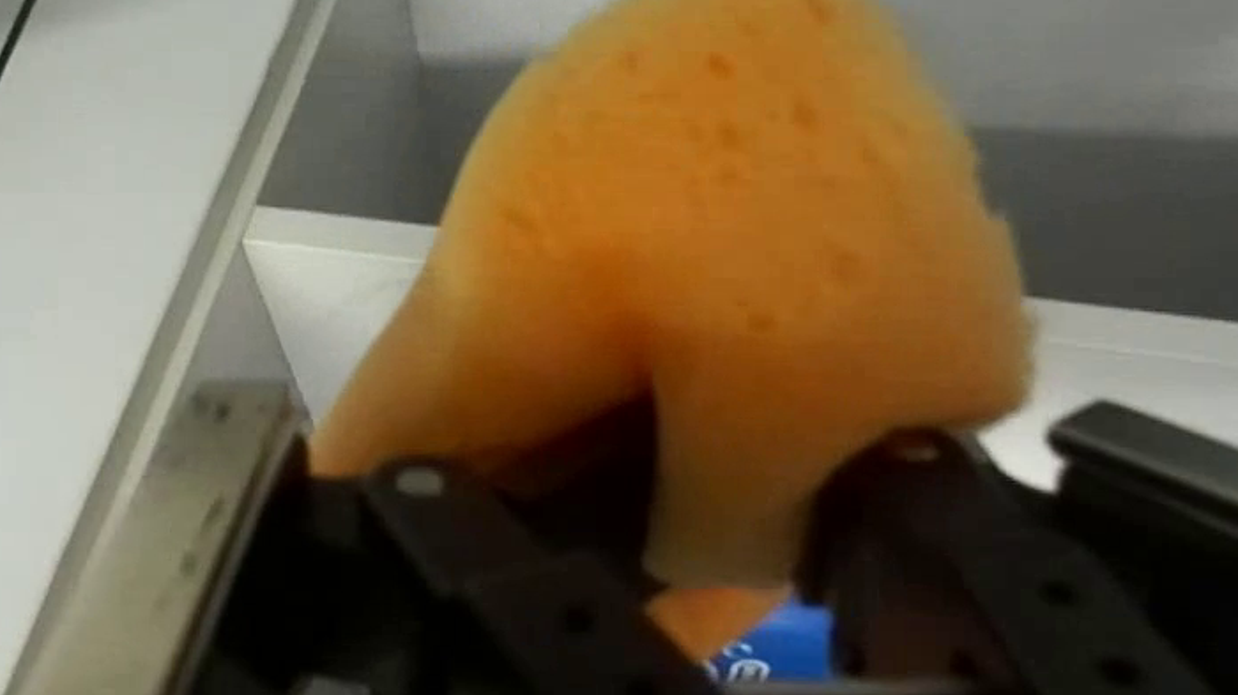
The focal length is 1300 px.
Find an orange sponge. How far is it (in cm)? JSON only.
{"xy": [741, 211], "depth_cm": 12.4}
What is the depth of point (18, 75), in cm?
27.6
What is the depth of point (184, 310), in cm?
24.9
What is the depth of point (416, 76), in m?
0.37
